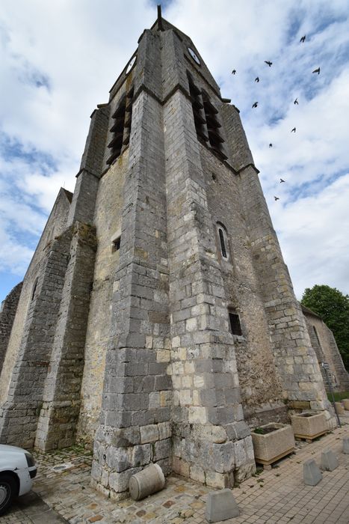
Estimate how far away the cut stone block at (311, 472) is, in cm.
353.1
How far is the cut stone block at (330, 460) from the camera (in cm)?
399.8
